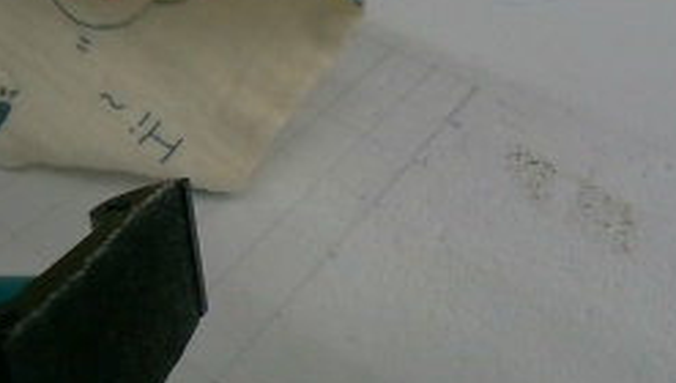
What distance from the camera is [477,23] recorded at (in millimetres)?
255

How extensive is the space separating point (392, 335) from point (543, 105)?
0.113m

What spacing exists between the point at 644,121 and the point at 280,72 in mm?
137

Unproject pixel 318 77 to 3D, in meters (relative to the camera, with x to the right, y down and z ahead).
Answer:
(-0.006, -0.041, 0.217)

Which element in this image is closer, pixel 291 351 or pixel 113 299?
pixel 113 299

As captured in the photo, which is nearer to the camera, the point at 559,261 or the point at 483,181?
the point at 559,261

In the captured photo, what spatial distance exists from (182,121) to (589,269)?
0.142 meters

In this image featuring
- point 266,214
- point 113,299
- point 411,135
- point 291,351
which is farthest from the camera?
point 411,135

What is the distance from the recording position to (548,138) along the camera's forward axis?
0.208 m

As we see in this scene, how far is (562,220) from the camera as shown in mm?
185

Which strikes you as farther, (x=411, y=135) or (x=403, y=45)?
(x=403, y=45)

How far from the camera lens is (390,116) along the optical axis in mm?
218

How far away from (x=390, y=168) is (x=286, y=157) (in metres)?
0.035

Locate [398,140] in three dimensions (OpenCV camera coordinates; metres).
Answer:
(0.022, -0.018, 0.209)

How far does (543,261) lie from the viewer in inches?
6.88

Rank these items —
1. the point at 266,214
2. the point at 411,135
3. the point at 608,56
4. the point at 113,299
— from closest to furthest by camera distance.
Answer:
the point at 113,299
the point at 266,214
the point at 411,135
the point at 608,56

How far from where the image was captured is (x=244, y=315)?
0.167m

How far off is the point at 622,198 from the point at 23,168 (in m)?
0.196

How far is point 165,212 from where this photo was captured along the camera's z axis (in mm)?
84

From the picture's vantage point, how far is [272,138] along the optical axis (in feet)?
0.684

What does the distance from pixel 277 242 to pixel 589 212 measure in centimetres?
10.0

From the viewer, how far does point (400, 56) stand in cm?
24.0

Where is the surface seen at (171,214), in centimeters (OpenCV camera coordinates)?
(-2.3, 0.3, 8.6)
